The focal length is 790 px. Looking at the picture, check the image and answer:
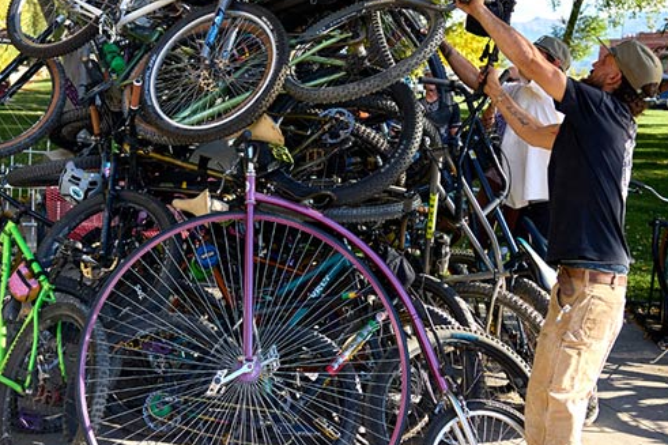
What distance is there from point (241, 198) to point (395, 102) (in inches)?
50.6

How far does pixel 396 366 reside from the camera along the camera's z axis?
3627 millimetres

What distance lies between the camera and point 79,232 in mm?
4479

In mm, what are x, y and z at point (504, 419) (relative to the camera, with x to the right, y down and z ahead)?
(770, 898, 3679)

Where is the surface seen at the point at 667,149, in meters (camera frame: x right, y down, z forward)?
(9.55, -2.12, 23.52)

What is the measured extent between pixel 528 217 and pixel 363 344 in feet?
7.17

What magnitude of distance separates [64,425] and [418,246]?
6.89ft

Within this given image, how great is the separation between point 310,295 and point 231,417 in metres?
0.67

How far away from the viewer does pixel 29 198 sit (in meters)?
7.83

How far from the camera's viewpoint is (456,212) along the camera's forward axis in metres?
4.46

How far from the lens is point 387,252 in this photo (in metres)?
4.02

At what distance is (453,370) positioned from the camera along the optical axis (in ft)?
13.0

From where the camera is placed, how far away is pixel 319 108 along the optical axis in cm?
434

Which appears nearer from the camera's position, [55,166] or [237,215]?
[237,215]

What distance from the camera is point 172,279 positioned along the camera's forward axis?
12.2 ft

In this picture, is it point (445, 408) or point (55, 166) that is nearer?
point (445, 408)

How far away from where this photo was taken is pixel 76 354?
343cm

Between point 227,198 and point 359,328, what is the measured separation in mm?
1033

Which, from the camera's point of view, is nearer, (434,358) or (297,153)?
(434,358)

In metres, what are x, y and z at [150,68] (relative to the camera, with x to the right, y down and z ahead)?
(-0.92, -0.77, 3.89)

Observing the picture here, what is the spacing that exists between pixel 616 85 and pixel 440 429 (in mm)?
1676
